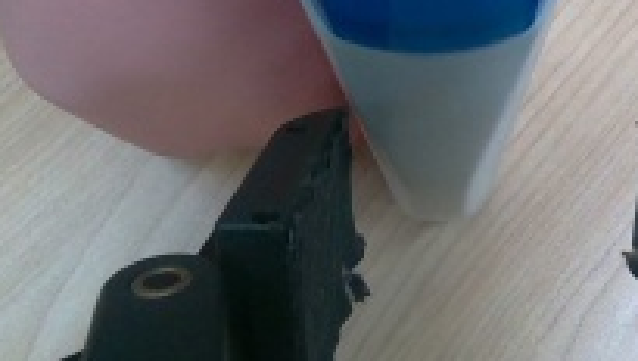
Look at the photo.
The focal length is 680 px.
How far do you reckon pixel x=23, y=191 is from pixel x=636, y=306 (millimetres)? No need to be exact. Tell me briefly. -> Approximately 175 millimetres.
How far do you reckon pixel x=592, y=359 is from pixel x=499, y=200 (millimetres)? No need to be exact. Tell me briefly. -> Approximately 49 millimetres.
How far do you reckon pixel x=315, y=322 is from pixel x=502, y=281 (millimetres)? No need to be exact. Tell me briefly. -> Approximately 108 millimetres.
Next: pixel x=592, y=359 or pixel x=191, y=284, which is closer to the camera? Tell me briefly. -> Pixel x=191, y=284 is closer to the camera.
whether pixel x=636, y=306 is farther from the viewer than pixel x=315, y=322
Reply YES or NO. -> YES.
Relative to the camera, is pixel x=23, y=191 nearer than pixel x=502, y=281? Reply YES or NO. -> NO.
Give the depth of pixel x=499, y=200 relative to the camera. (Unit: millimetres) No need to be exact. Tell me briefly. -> 184 millimetres, roughly.
